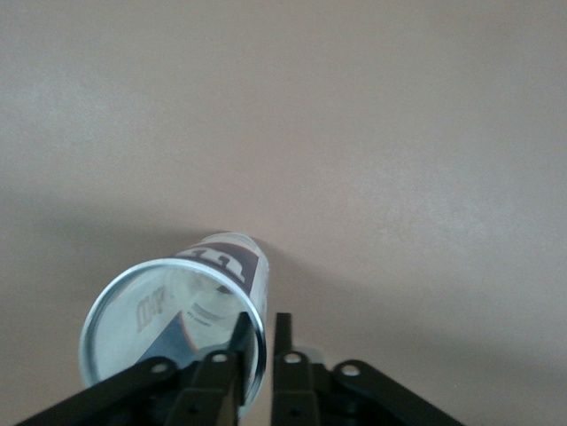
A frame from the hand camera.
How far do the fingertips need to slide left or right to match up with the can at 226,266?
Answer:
2.0 cm to the left
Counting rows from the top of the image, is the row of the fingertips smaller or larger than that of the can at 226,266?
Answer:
larger
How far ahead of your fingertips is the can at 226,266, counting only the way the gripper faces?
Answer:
1.5 cm
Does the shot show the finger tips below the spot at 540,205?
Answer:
yes
